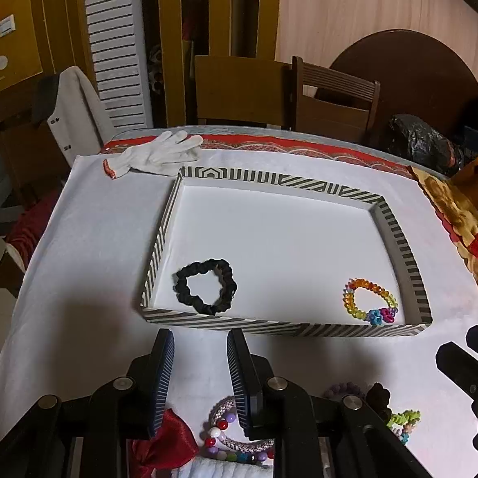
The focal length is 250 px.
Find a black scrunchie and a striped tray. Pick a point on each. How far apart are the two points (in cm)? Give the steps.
Black scrunchie: at (218, 265), depth: about 27.2 cm
Striped tray: at (409, 278), depth: about 25.2 cm
Difference in the image plane: about 26.0 cm
Depth difference = 27.2 - 25.2 = 2.0 cm
Distance = sqrt(difference in the image plane^2 + depth difference^2) = sqrt(26.0^2 + 2.0^2) = 26.1 cm
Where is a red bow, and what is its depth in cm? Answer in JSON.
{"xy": [172, 448], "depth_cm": 15.6}
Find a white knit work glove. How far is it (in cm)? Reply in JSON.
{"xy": [163, 154], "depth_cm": 42.0}
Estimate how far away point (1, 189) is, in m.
1.581
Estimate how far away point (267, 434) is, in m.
0.067
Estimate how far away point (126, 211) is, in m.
0.346
